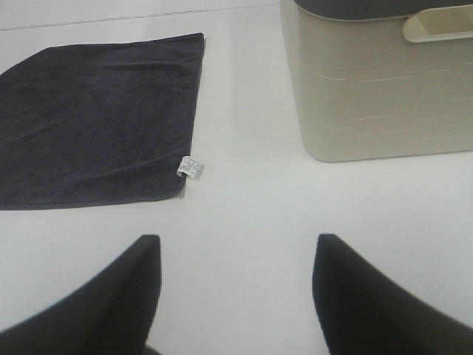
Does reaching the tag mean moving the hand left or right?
left
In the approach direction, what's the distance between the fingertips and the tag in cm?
34.3 centimeters
